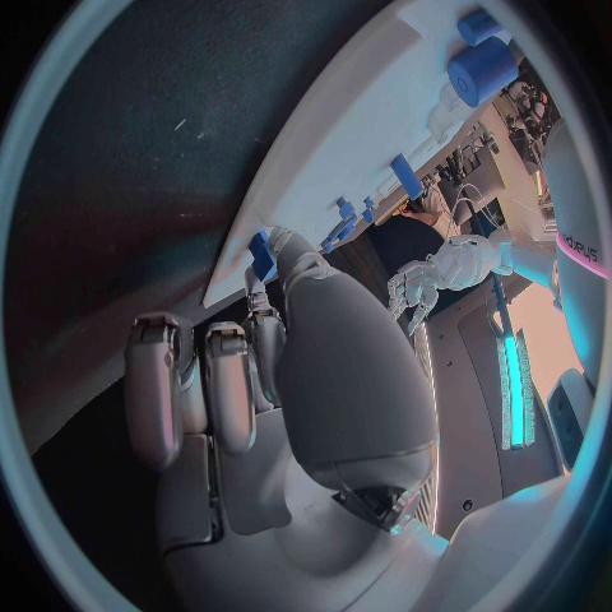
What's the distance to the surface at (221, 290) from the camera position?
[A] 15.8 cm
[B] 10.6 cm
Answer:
A
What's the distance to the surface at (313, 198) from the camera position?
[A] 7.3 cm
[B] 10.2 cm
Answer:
B
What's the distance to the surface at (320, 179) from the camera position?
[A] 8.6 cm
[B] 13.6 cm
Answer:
A
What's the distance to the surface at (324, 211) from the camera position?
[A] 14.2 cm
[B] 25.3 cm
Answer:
A
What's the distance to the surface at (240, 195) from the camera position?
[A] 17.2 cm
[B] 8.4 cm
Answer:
B
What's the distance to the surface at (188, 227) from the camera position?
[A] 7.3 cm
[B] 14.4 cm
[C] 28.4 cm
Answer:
A
